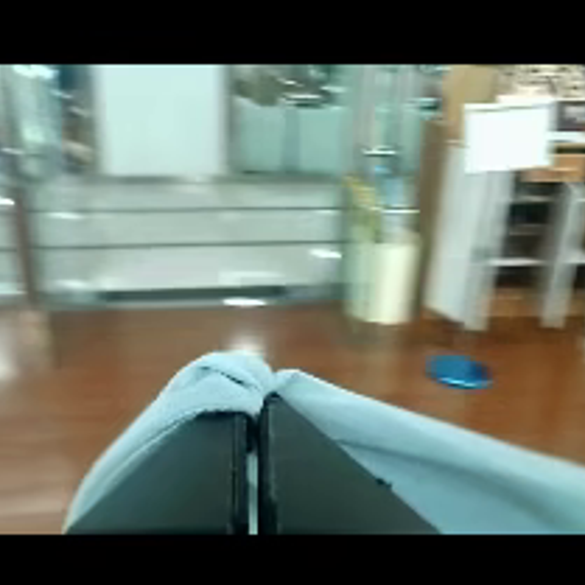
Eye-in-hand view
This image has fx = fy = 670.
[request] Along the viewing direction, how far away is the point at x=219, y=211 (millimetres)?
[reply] 2600 millimetres
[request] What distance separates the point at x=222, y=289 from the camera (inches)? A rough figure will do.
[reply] 107 inches
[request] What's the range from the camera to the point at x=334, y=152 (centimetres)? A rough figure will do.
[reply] 251 centimetres
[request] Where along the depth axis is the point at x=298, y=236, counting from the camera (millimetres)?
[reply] 2697 millimetres
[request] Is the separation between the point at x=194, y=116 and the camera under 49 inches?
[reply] no
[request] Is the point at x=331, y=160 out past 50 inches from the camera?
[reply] yes
